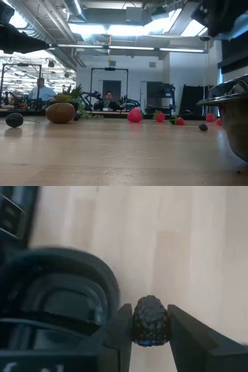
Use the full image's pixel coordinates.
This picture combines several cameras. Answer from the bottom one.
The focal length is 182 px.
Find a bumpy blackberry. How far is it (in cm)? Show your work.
Pixel: (150, 320)
Edge pixels: (151, 295), (151, 346)
Apparent size = 346 - 295 = 51 px
Actual size: about 2.7 cm
Distance = focal length * actual size / apparent size = 182 * 2.7 / 51 = 9.6 cm
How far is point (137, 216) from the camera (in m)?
0.26
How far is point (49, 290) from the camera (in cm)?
24.6
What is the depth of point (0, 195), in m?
0.22
